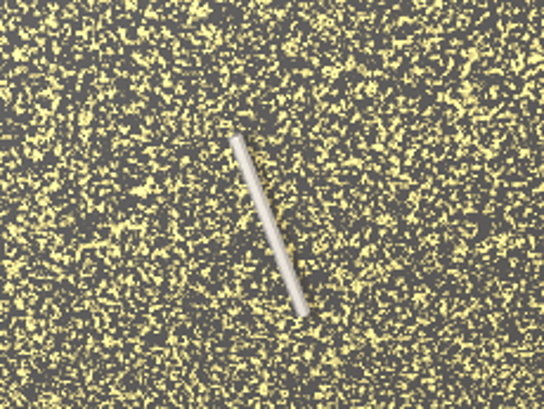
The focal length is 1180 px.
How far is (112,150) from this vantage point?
0.914ft

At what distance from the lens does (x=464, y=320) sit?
0.294m

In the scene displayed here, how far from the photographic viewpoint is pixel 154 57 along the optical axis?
0.886 ft

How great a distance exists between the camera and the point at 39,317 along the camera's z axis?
29.6cm

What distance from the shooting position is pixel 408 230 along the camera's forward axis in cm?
28.5

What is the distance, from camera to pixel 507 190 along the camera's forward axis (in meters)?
0.280

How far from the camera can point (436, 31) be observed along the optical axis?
0.267 metres

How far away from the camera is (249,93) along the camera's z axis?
10.74 inches

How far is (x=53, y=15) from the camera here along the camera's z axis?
0.876ft
